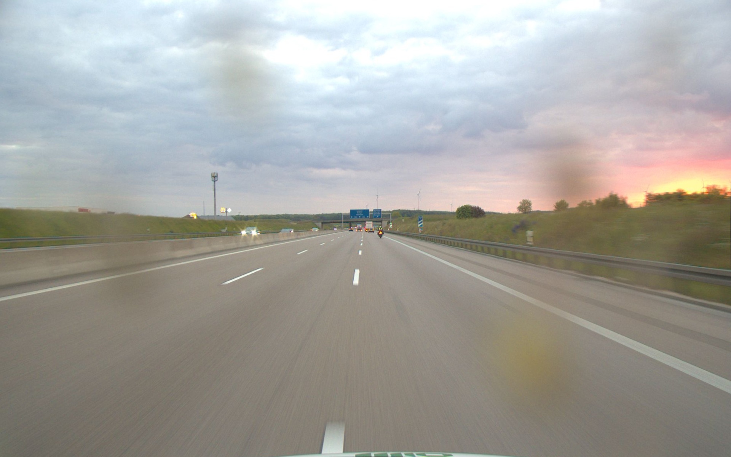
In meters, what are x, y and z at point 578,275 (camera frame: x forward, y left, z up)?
(19.51, -6.57, -1.55)

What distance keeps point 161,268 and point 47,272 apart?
4607 mm

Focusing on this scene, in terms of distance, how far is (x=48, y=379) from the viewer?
19.9 feet

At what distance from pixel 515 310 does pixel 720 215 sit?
39.8ft

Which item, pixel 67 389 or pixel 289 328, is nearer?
pixel 67 389

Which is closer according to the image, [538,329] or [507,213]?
[538,329]

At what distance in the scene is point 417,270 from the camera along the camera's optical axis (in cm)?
2112

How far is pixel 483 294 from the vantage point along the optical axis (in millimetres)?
13758

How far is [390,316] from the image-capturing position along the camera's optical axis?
10.3 meters

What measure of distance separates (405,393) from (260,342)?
302 centimetres

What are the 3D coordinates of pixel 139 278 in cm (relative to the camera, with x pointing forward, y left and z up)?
(1711, 646, -142)

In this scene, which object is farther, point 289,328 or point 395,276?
point 395,276

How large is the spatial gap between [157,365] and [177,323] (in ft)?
9.32

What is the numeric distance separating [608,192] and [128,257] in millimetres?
58014

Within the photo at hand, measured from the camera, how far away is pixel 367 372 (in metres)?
6.38

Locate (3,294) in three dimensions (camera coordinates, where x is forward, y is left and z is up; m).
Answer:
(13.19, 7.90, -1.42)

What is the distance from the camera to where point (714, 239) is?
59.4 feet

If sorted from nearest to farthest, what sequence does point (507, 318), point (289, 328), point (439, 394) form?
point (439, 394) < point (289, 328) < point (507, 318)

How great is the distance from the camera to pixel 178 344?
7.79 meters

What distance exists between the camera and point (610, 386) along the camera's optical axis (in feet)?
19.2

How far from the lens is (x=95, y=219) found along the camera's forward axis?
75.4m

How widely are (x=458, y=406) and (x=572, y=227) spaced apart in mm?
27613

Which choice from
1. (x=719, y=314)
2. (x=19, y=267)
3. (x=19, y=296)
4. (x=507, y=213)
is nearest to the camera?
(x=719, y=314)
